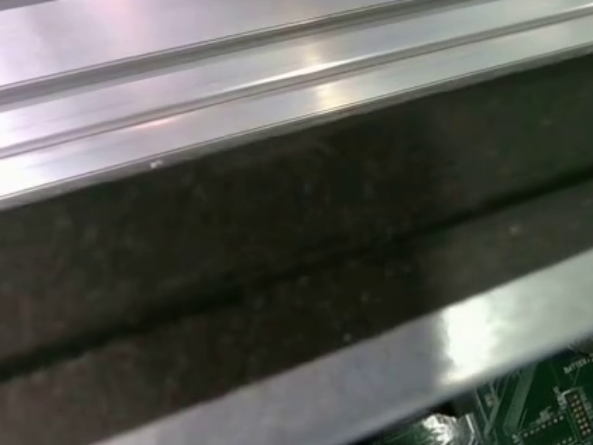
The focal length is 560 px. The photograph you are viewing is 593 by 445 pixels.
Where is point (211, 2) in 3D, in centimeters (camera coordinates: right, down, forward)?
(-3.4, -8.8, 22.2)

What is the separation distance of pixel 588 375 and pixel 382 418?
19.4 cm

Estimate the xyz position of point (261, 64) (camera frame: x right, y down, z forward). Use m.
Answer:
(-0.014, -0.063, 0.222)

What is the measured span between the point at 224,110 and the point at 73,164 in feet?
0.191

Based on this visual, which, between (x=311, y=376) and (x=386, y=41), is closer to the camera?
(x=311, y=376)

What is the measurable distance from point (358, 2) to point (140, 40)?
0.301ft

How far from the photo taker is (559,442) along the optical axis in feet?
0.618

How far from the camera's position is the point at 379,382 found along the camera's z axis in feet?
0.111

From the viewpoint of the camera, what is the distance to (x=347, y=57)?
0.750 feet

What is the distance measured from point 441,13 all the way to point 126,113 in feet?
0.463

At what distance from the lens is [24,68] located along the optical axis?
0.669 ft

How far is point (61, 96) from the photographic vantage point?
20.5cm

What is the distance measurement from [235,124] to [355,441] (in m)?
0.189

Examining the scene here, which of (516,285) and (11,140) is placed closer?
(516,285)

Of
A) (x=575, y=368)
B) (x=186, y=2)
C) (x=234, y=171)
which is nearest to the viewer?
(x=234, y=171)

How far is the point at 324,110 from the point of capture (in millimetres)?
222

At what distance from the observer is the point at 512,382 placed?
19.0 cm

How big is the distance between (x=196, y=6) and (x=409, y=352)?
215 mm

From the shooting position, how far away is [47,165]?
200mm

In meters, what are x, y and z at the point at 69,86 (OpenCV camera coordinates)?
(-0.083, -0.050, 0.206)

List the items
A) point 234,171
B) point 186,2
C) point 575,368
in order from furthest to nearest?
point 186,2 → point 575,368 → point 234,171

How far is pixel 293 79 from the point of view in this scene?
0.730ft

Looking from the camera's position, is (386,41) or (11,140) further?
(386,41)
